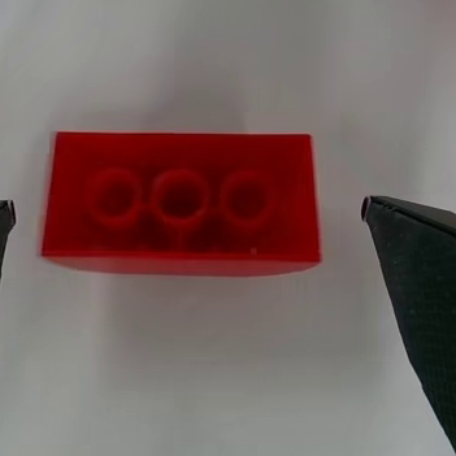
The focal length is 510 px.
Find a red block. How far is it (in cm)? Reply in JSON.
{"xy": [140, 203], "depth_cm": 12.0}
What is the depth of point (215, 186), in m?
0.120
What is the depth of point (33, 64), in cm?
17.3
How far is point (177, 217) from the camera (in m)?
0.119
